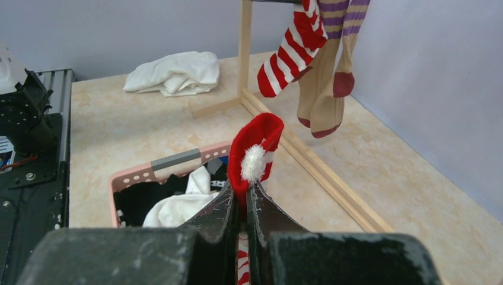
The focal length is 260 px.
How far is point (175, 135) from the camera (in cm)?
57.0
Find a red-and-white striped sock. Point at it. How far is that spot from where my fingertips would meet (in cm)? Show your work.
Where the fingertips would meet: pixel (244, 179), depth ≈ 14.9 cm
Red-and-white striped sock: pixel (304, 40), depth ≈ 37.9 cm
Ahead = object depth − fingertip depth = 37.9 − 14.9 = 23.0 cm
Right of the fingertips ≈ 8.2 cm
Down from the fingertips ≈ -17.5 cm
Total distance = √(ahead² + right² + down²) = √(23.0² + 8.2² + (-17.5)²) = 30.0 cm
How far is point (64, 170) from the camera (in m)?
0.483
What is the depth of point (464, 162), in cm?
52.5
